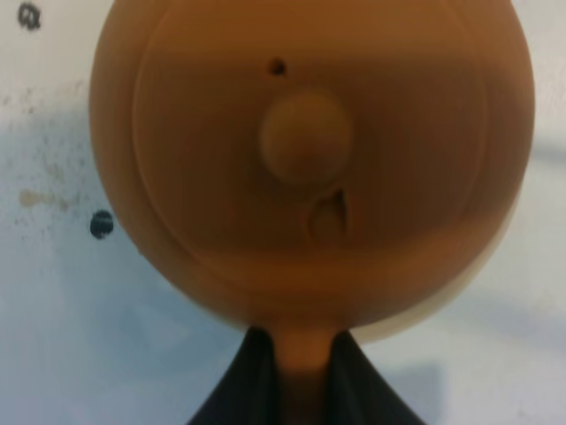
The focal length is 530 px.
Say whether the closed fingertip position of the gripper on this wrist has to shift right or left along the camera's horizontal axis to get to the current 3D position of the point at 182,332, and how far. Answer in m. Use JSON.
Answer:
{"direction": "left", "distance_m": 0.036}

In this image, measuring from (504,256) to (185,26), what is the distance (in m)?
0.115

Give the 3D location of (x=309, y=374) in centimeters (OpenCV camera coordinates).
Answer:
(0.4, 2.8, 9.6)

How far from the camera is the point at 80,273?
16.7 cm

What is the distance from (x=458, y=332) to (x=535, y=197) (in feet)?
0.148

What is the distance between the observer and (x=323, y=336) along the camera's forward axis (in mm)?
95

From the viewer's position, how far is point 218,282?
0.301 feet

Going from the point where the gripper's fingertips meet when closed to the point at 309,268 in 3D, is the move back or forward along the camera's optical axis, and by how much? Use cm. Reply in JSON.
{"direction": "back", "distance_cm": 3.6}

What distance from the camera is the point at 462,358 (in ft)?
0.534

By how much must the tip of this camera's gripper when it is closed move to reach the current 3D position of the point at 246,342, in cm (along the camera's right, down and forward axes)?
(-1.2, -0.5, -1.6)

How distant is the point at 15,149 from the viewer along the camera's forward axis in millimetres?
160

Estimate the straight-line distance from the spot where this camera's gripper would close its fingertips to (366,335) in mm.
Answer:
46

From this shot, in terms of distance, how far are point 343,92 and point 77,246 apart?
11.5cm

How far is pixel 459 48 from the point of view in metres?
0.082

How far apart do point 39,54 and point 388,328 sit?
129 mm

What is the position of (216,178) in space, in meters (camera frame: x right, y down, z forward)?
(-0.011, -0.006, 0.084)

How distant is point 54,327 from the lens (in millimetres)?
171

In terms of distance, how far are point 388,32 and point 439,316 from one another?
0.104m

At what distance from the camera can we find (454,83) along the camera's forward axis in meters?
0.082

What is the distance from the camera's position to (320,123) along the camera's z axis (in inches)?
3.14

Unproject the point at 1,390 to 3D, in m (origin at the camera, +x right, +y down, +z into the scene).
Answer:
(-0.094, 0.057, 0.177)

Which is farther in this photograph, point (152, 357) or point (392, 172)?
point (152, 357)

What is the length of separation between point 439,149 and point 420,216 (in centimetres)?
1.1

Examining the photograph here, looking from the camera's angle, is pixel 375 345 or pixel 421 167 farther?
pixel 375 345
